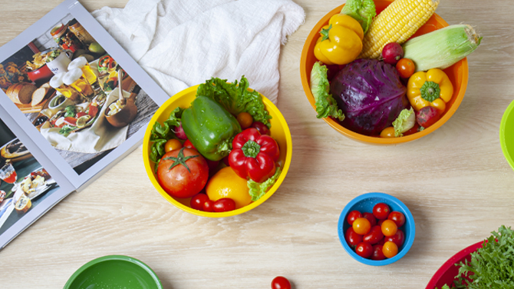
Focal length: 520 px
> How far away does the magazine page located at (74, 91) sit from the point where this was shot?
75.0 centimetres
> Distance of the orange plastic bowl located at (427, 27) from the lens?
71.5 centimetres
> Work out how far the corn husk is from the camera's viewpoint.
67.2 centimetres
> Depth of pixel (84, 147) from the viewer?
73.2 centimetres
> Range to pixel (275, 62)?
75.1 centimetres
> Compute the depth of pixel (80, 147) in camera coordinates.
73.3 centimetres
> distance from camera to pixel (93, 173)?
72.3 centimetres
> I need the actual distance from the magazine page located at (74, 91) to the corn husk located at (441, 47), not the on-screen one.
52.2 centimetres
